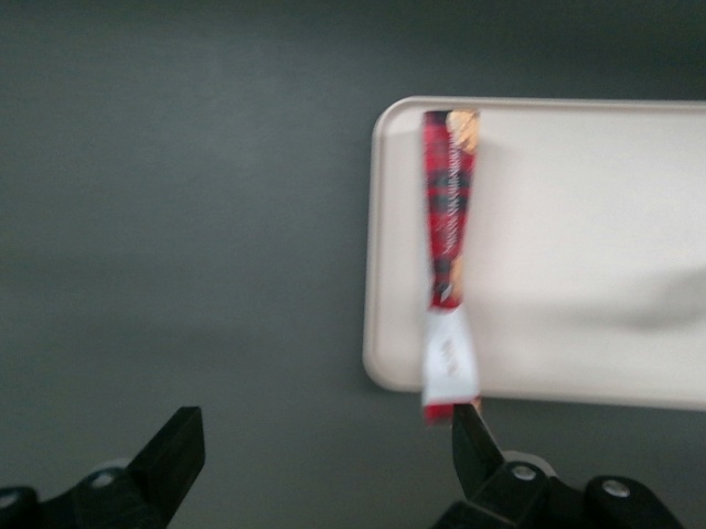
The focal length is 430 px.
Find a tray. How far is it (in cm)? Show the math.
Position in the image: (585, 222)
Endpoints: (534, 400), (539, 101)
Span in the image = sqrt((539 - 534)^2 + (400 - 101)^2) = 299 px
Physical span ≈ 27.8 cm
Depth = focal length * physical span / span in the image = 430 * 27.8 / 299 = 40.0 cm
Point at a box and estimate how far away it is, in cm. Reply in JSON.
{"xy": [447, 231], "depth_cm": 30.4}
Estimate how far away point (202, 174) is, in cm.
40.5
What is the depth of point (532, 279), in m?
0.396
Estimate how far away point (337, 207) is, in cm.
40.1
